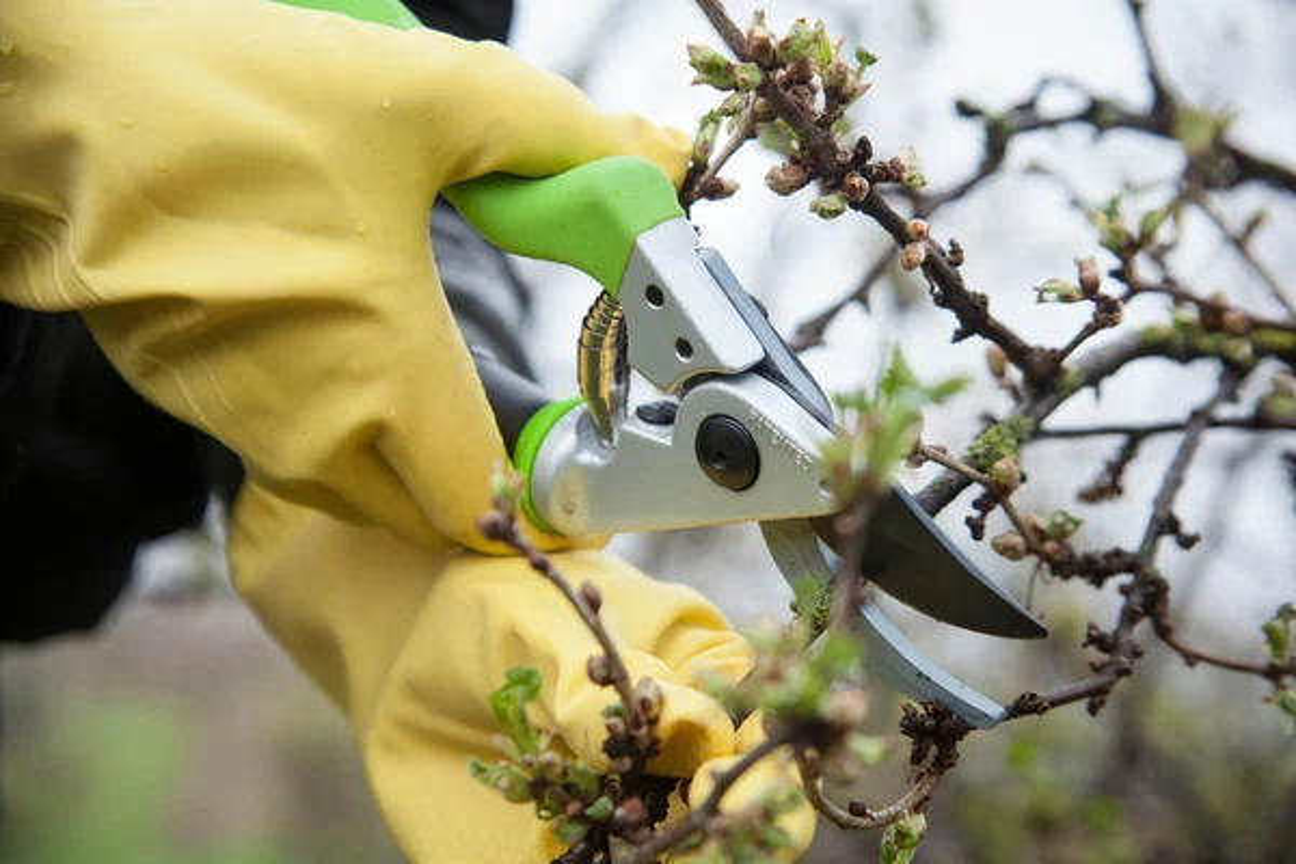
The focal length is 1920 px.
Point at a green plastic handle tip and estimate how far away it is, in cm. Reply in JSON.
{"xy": [573, 212], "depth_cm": 41.2}
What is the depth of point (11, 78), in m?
0.405
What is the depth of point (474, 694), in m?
0.433
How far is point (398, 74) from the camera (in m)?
0.408
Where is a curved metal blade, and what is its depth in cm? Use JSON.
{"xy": [880, 631], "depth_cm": 39.0}
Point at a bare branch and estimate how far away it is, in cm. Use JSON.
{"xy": [1182, 463], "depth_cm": 47.6}
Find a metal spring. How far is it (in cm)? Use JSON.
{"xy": [603, 366], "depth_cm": 42.8}
